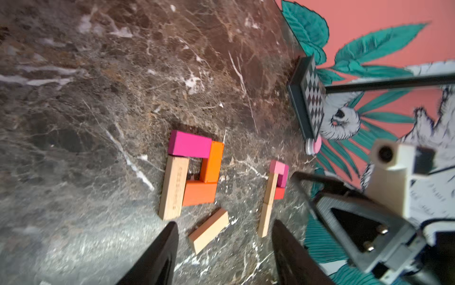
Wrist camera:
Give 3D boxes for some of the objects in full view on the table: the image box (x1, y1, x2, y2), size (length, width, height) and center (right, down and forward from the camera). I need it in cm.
- wooden block: [200, 141, 224, 183]; [5.8, 2.9, 1.5]; [-2.7, 2.7, 25.5] cm

